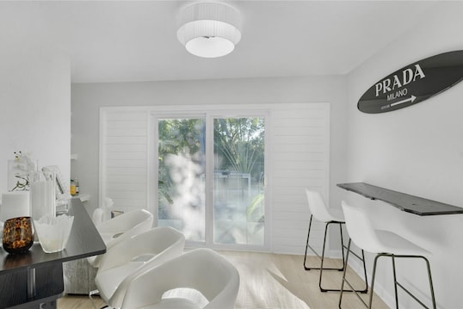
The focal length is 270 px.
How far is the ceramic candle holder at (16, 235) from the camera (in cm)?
105.1
